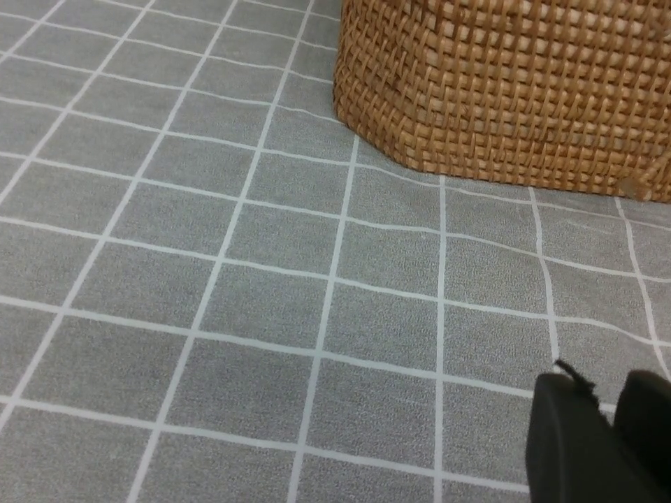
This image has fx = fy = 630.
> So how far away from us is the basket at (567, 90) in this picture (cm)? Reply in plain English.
Maybe 29.8 centimetres.
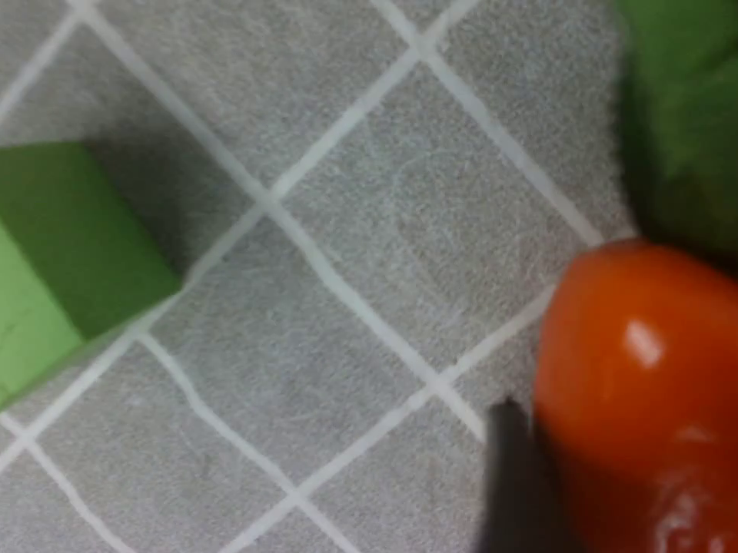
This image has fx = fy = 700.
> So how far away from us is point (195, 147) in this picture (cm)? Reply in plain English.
Maybe 13.6 centimetres.
